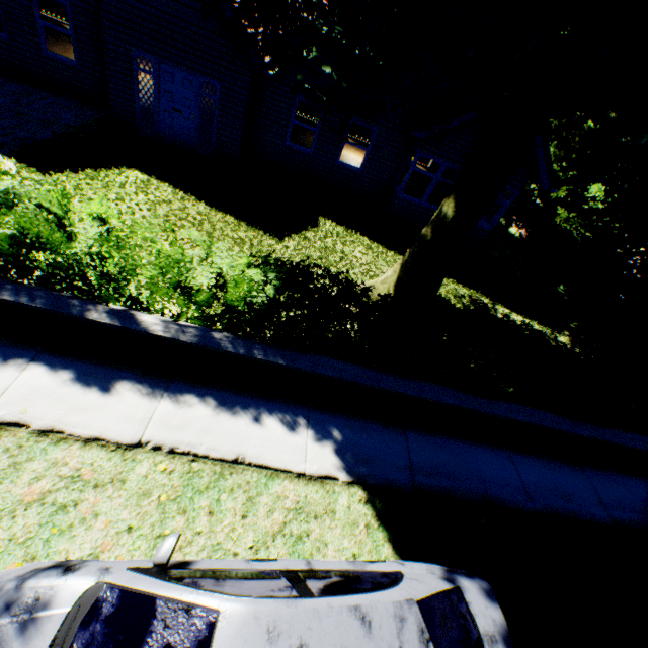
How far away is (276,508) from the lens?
13.8ft

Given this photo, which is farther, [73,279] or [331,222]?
[331,222]

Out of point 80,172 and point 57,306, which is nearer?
point 57,306

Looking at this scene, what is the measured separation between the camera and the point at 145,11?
8.88 m

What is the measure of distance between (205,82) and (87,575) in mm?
22523

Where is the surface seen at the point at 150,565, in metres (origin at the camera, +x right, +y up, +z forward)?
(-1.43, -1.99, 2.68)

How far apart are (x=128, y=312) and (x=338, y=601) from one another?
4.32 metres

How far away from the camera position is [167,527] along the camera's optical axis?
146 inches

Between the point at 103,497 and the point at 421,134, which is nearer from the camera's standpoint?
the point at 103,497

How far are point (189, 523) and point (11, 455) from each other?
7.10 feet

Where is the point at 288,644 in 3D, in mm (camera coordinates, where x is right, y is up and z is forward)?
(-244, -2173, 2197)

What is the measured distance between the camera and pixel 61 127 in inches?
372

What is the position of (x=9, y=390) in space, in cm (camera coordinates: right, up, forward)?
(-403, -85, 415)

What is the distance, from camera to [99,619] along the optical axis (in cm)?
230

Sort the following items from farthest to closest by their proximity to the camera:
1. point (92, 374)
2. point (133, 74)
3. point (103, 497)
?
point (133, 74), point (92, 374), point (103, 497)

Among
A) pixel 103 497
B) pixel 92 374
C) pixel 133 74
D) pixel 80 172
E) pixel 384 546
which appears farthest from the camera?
pixel 133 74

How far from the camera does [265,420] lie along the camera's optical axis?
197 inches

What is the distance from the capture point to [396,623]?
248cm

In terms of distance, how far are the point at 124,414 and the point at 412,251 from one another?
236 inches

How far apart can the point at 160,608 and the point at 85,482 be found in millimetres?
2148

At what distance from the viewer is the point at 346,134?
1172cm

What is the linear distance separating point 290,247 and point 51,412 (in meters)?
6.29

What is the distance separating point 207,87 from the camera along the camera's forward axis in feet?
57.6
